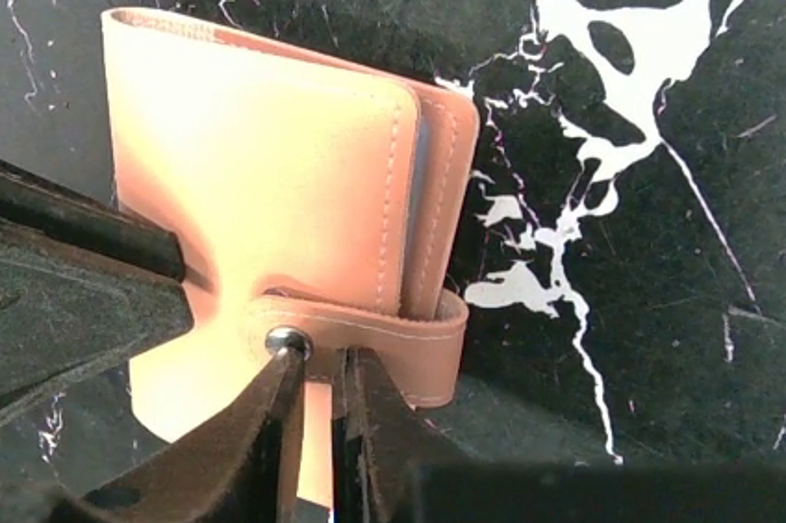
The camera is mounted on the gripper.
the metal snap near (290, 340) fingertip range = 0.7 cm
